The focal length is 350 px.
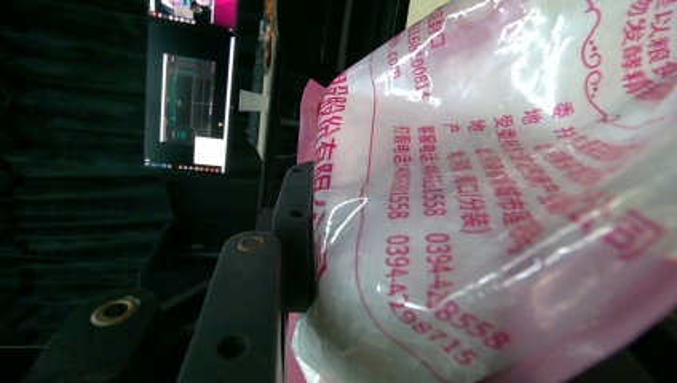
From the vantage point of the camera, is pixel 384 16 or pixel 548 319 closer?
pixel 548 319

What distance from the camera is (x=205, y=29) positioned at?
143.9 centimetres

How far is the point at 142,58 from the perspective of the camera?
159.4 cm

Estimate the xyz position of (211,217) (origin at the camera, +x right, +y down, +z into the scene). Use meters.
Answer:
(-0.648, 0.133, 1.767)

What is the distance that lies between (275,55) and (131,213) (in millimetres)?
1174

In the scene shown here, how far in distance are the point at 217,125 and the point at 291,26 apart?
27.22 inches

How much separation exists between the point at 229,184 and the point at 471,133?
67.70 inches

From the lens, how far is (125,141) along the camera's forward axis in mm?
1662

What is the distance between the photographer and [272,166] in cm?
114.7

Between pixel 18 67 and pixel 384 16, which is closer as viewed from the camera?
pixel 384 16

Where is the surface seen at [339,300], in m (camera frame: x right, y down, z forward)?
(0.000, 0.024, 0.075)

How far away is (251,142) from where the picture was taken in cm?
153.5

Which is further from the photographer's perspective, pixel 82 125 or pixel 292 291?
pixel 82 125

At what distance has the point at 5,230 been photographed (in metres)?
1.642

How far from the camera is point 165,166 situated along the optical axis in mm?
1542

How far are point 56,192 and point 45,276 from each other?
43.6 centimetres

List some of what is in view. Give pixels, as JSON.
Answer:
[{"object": "pink bag", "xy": [494, 198]}]

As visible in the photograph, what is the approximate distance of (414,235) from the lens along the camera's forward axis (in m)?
0.076
